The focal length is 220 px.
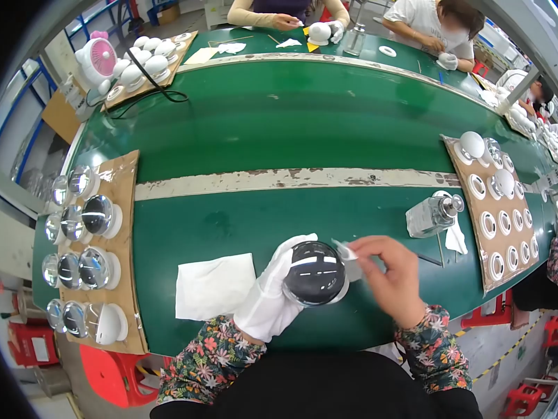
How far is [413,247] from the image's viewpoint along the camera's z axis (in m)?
0.358

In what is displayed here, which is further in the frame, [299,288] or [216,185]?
[216,185]

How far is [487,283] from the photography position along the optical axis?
0.989ft

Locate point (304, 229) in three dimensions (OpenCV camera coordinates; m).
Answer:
(0.045, 0.035, 0.368)

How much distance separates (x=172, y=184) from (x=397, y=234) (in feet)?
1.491

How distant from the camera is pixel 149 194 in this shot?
388mm

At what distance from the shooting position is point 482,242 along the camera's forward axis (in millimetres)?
337

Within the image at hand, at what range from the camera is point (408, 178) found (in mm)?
402

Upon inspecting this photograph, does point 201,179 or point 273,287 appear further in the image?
point 201,179

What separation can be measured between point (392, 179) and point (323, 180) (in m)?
0.153

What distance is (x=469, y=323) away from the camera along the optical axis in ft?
2.878

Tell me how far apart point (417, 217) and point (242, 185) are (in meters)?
0.326

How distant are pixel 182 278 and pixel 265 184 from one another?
8.84 inches

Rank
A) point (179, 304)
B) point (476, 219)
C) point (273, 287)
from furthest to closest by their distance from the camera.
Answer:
point (476, 219) → point (179, 304) → point (273, 287)

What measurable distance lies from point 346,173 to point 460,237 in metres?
0.310

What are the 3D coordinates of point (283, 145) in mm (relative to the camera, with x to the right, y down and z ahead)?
(19, -379, 1232)

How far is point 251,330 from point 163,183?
1.095 feet

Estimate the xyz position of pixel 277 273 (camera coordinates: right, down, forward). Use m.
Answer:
(-0.002, 0.065, 0.214)

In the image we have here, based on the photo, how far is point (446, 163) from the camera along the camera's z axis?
1.520ft

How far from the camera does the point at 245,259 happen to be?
1.108 feet

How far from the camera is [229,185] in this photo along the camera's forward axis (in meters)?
0.392

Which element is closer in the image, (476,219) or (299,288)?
(299,288)

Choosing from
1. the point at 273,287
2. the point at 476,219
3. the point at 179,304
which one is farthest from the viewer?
the point at 476,219
